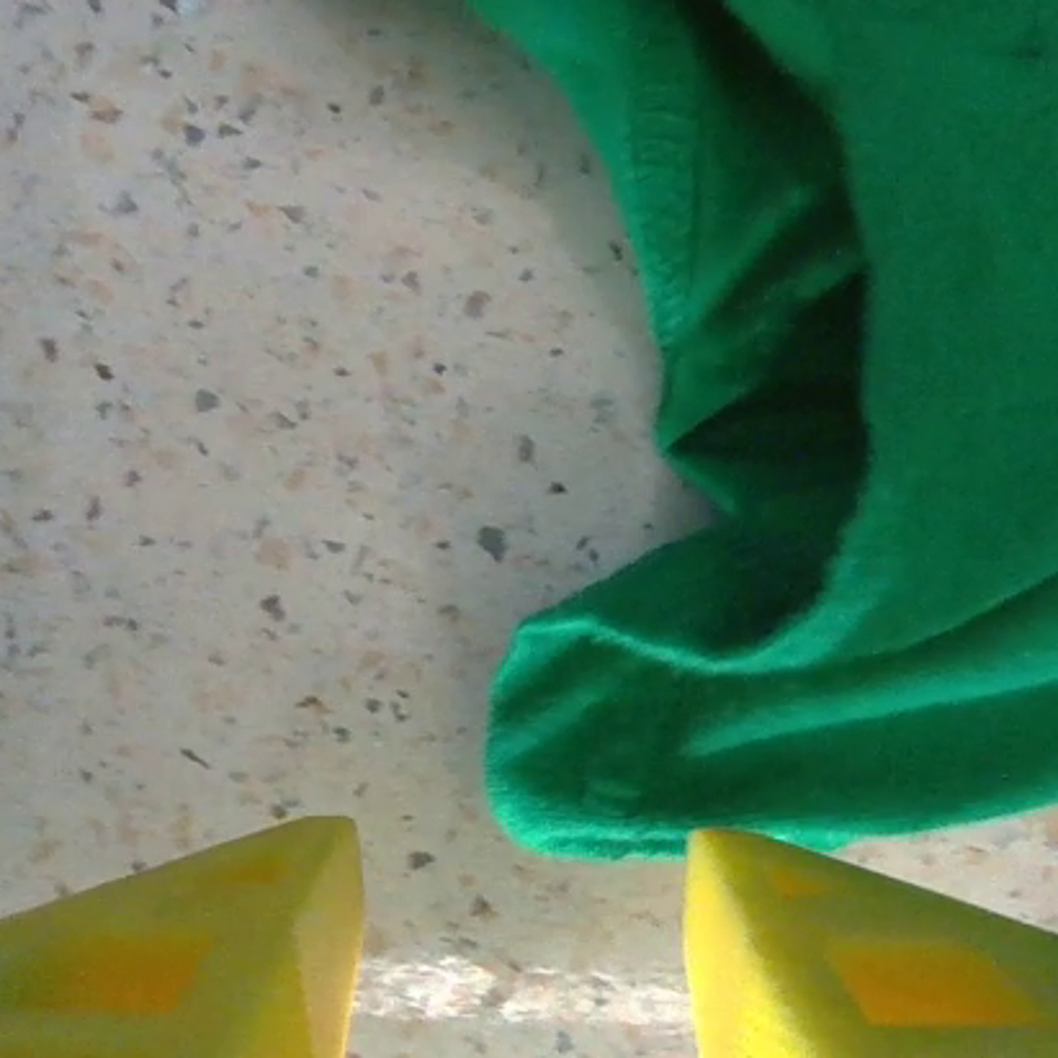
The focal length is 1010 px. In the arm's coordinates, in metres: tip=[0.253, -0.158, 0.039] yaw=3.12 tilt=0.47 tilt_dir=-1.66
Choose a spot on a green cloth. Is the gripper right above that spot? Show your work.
Green cloth: pixel (966, 163)
Going straight down, the gripper lands at: (514, 806)
Offset right in the image ≈ 0.047 m
Offset up in the image ≈ 0.072 m
Image right, in the arm's axes = (cos(yaw), sin(yaw)) = (cos(3.12), sin(3.12)) = (-1.000, 0.022)
Image up, in the arm's axes = (-sin(yaw), cos(yaw)) = (-0.022, -1.000)
Move = offset right × image right + offset up × image up = 0.047 × (-1.000, 0.022) + 0.072 × (-0.022, -1.000) = (-0.049, -0.071) m
Target = tip + move = (0.253, -0.158) + (-0.049, -0.071) = (0.204, -0.229) m
Distance to move = √((-0.049)² + (-0.071)²) = 0.086 m
Lined up (within 0.02 m)? 0.086 ≥ 0.02, so no
